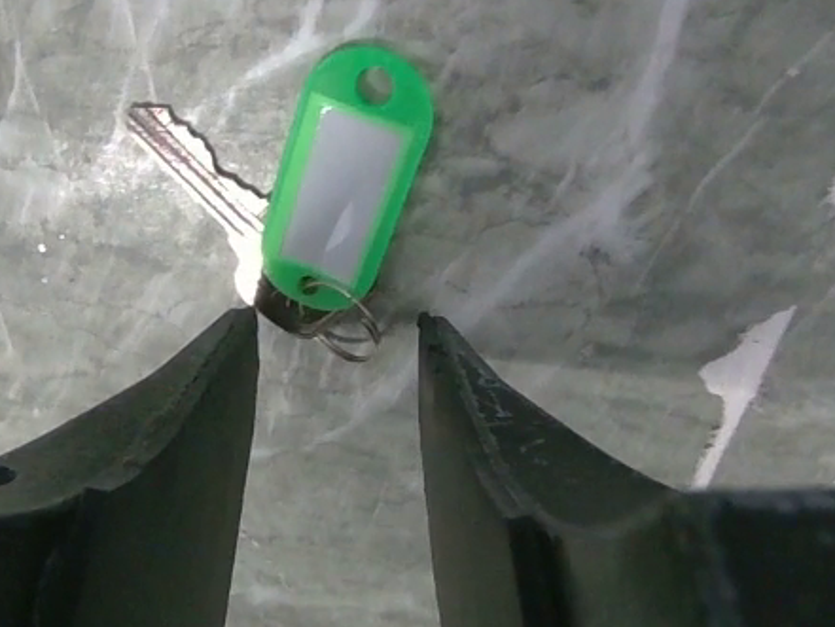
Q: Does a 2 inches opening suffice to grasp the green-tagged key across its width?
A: yes
